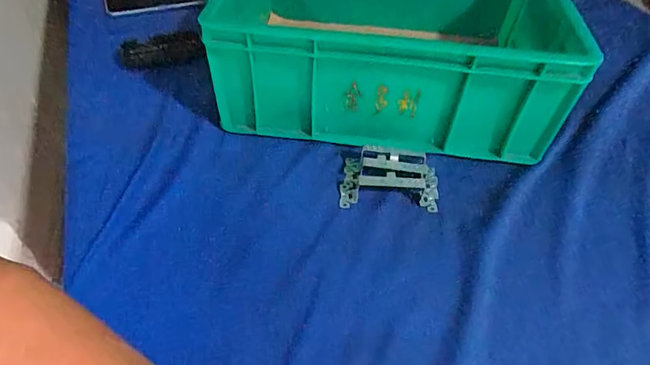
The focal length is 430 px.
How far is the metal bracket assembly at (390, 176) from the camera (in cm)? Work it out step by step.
Edges: (339, 185), (438, 190)
Real size: about 11.0 cm
Size in the image = sqrt((438 - 339)^2 + (190 - 185)^2) = 99 px
Depth = focal length * real size / size in the image = 430 * 11.0 / 99 = 47.8 cm
